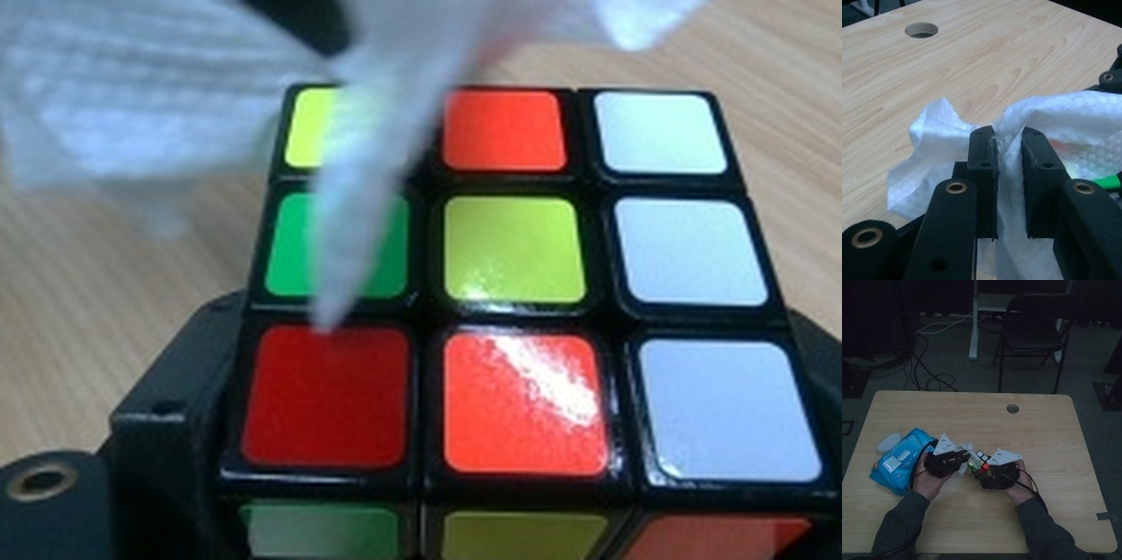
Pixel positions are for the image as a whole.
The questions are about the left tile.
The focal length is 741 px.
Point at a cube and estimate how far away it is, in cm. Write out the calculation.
Pixel: (514, 337)
Opposite edges: (239, 363), (799, 363)
Size in pixels = 799 − 239 = 560 px
Real size ≈ 5.5 cm
Depth = focal length × real size ÷ size in pixels = 741 × 5.5 ÷ 560 = 7.3 cm
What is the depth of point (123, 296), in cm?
19.6
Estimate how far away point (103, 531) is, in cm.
5.9
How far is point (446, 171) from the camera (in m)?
0.08
